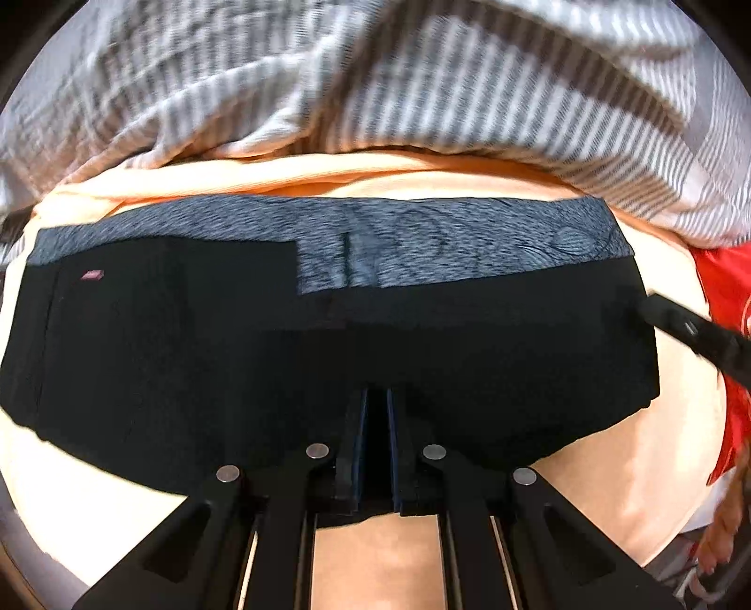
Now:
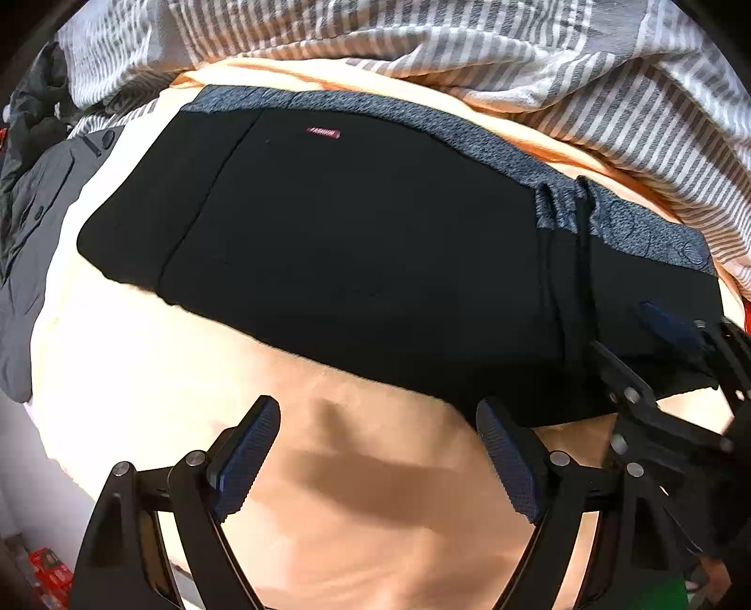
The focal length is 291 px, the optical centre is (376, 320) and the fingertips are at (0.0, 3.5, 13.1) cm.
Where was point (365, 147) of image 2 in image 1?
[121, 275]
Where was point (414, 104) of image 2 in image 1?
[153, 208]
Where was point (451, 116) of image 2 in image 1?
[189, 201]
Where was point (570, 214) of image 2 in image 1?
[334, 262]
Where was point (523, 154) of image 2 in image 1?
[280, 203]
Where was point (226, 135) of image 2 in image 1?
[46, 293]
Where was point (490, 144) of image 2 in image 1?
[234, 213]
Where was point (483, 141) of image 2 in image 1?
[225, 213]
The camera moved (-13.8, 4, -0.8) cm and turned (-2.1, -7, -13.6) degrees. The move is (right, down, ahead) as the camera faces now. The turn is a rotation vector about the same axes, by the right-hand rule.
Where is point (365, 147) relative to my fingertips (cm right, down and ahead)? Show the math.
Same point in image 1: (121, 275)
Lens distortion: too large to triangulate
Estimated depth ≈ 16.2 cm
Right of the camera ≈ -0.7 cm
Down from the camera ≈ -11.1 cm
From the fingertips = (right, down, depth) - fingertips = (-0.7, -11.1, 16.2) - (0.0, 3.5, 13.1) = (-0.7, -14.6, 3.1) cm
Between the fingers? no
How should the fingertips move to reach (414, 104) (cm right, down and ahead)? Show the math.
Same point in image 1: (153, 208)
Lens distortion: too large to triangulate
Estimated depth ≈ 16.5 cm
Right of the camera ≈ 2.7 cm
Down from the camera ≈ -15.5 cm
From the fingertips = (right, down, depth) - fingertips = (2.7, -15.5, 16.5) - (0.0, 3.5, 13.1) = (2.7, -19.0, 3.4) cm
Between the fingers? no
